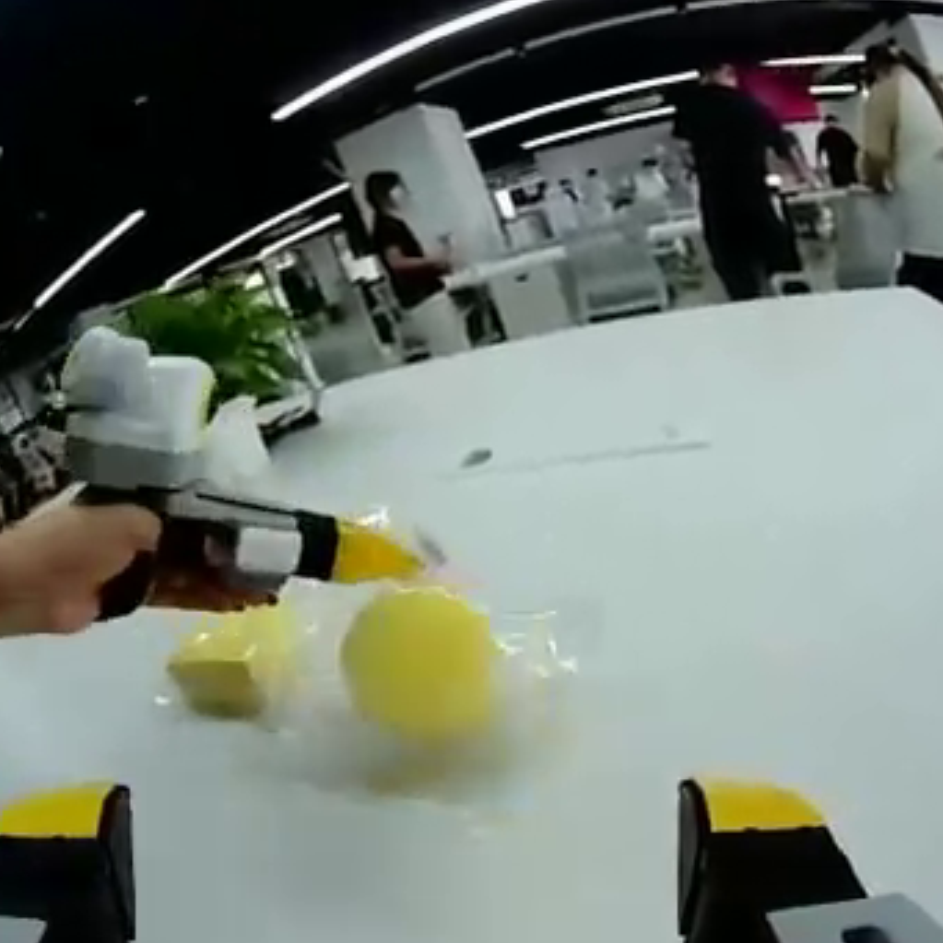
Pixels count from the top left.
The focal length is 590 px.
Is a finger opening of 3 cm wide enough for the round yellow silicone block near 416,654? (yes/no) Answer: No
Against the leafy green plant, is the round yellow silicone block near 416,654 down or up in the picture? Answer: Down
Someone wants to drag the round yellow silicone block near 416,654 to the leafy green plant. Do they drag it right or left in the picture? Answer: Left
